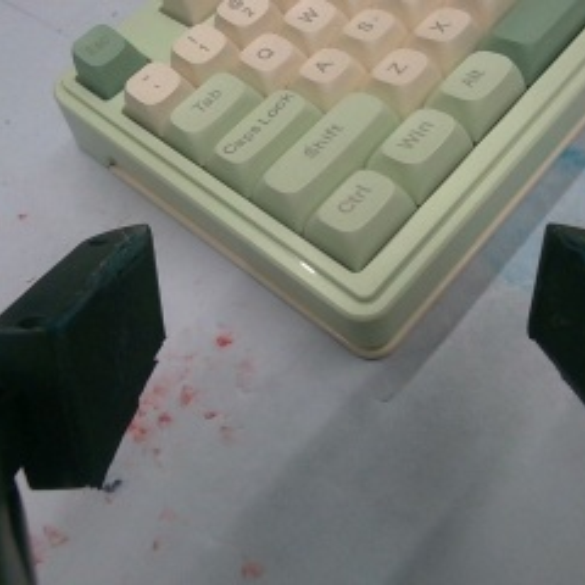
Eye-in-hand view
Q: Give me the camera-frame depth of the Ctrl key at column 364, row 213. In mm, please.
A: I'd say 122 millimetres.
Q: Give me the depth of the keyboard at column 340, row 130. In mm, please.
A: I'd say 135 millimetres.
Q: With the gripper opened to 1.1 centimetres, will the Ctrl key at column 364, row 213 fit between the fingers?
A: No
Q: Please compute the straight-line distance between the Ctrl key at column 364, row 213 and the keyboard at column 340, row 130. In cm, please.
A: About 2.7 centimetres, straight-line.
